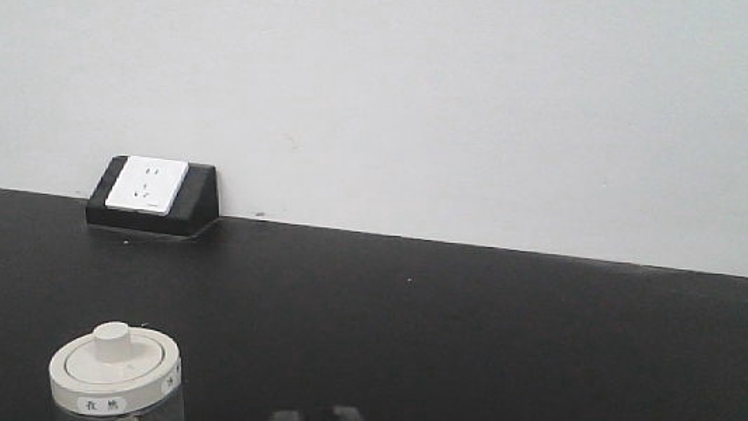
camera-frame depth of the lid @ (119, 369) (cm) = 43
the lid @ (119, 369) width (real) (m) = 0.08
